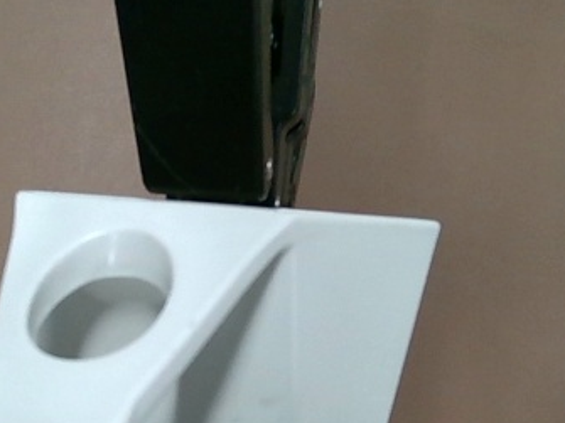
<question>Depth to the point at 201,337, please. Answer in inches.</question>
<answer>Approximately 4.2 inches.</answer>
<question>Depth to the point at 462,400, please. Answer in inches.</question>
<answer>Approximately 21.7 inches.</answer>
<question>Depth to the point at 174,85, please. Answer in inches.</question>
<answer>Approximately 8.1 inches.</answer>
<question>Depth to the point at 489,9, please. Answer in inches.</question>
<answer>Approximately 26.4 inches.</answer>
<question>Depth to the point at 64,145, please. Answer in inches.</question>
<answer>Approximately 21.6 inches.</answer>
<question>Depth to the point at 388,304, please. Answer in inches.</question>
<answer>Approximately 5.6 inches.</answer>
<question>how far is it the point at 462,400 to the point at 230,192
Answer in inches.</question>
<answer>Approximately 16.0 inches.</answer>
